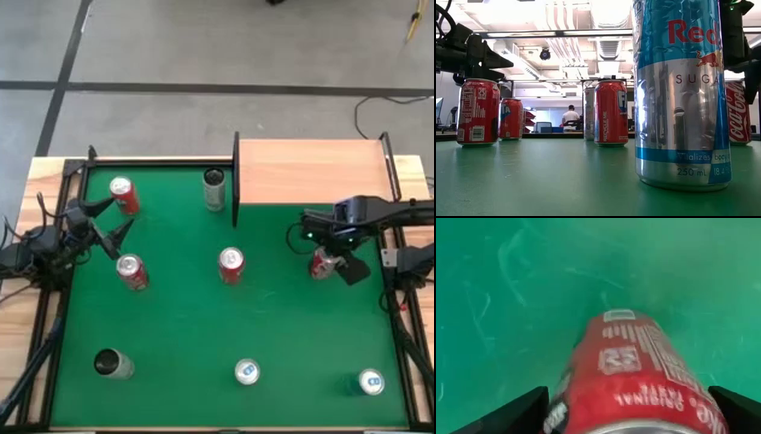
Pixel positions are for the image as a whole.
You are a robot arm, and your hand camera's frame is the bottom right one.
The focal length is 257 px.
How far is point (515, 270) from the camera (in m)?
0.169
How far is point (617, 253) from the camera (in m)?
0.164
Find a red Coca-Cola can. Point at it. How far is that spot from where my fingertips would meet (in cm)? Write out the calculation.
Where the fingertips would meet: pixel (635, 401), depth ≈ 10.9 cm
Red Coca-Cola can: pixel (634, 412), depth ≈ 6.8 cm
Ahead = object depth - fingertip depth = 6.8 - 10.9 = -4.1 cm
Right of the fingertips ≈ -0.4 cm
Down from the fingertips ≈ -0.4 cm
Distance = √(ahead² + right² + down²) = √((-4.1)² + (-0.4)² + (-0.4)²) = 4.1 cm
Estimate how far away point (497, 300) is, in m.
0.177
